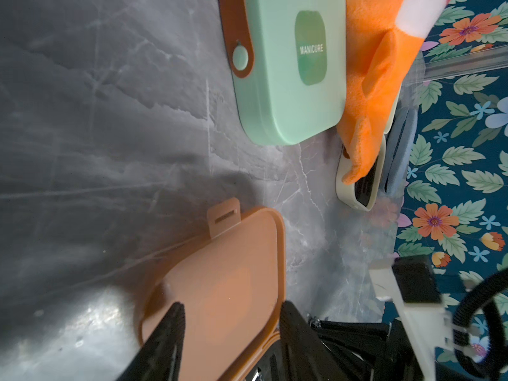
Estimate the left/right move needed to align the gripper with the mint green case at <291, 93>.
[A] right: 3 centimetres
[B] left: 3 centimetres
A
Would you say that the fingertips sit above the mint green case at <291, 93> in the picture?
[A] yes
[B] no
B
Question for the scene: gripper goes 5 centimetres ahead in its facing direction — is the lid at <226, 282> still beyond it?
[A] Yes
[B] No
B
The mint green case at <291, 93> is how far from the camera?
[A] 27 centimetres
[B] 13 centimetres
B
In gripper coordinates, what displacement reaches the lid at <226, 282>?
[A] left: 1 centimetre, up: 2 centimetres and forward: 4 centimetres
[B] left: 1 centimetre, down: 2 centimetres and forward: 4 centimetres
B
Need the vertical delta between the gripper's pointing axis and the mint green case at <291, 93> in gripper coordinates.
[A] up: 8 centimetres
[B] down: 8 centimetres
A
